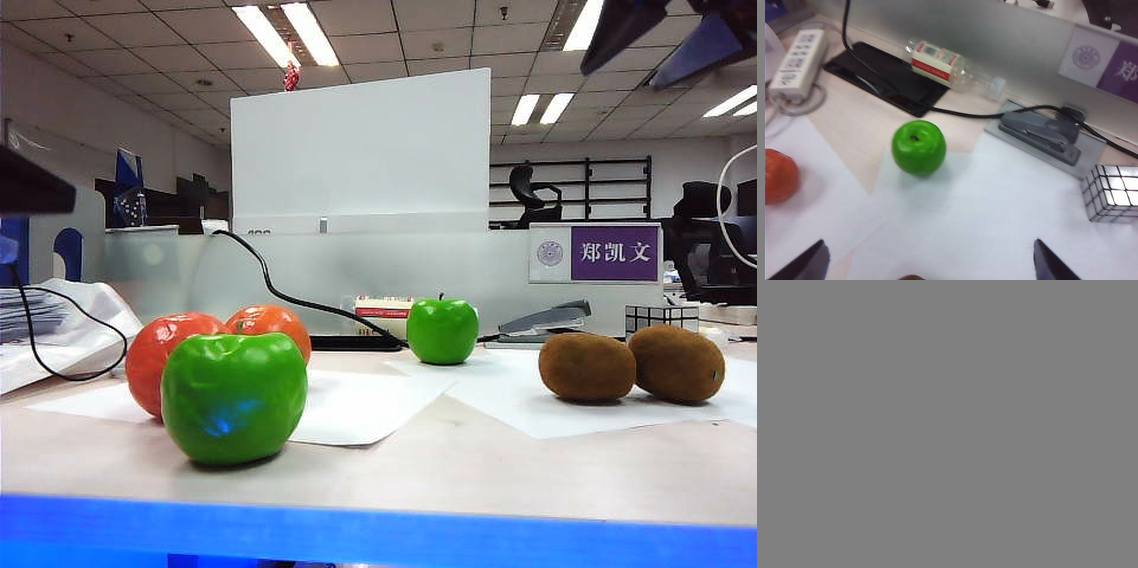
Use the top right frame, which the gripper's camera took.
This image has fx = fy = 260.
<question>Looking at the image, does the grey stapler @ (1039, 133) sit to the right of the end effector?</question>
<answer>Yep</answer>
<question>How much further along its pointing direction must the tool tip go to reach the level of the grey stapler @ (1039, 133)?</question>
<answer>Roughly 30.5 cm</answer>
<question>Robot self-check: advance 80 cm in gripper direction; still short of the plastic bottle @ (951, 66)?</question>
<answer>Nope</answer>
